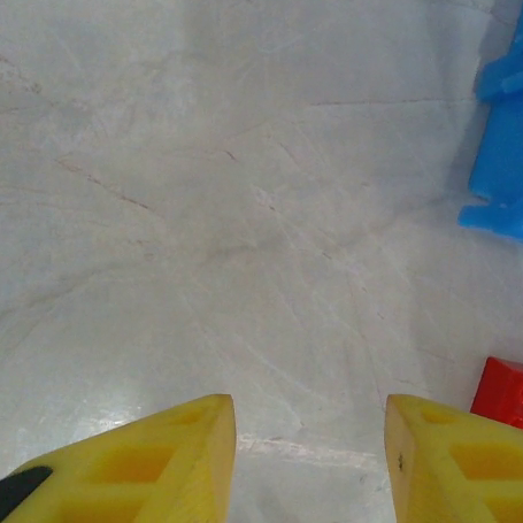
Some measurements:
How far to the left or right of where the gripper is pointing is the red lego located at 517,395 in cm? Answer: 9.7 centimetres right
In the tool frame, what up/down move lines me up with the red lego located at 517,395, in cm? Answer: 7.9 centimetres down
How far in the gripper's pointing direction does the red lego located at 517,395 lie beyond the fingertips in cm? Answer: about 8.7 centimetres
